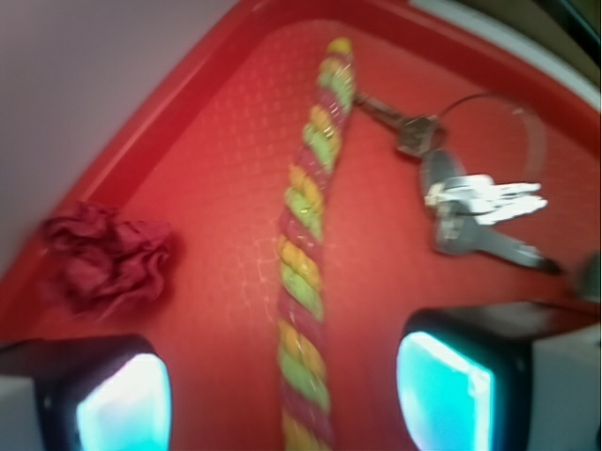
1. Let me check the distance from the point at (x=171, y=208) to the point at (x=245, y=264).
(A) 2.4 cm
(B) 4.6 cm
B
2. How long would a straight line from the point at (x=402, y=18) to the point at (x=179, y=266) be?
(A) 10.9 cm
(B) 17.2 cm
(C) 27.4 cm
B
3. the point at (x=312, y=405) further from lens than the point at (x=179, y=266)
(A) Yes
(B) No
B
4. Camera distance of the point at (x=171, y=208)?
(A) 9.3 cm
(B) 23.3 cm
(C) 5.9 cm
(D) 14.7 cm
D
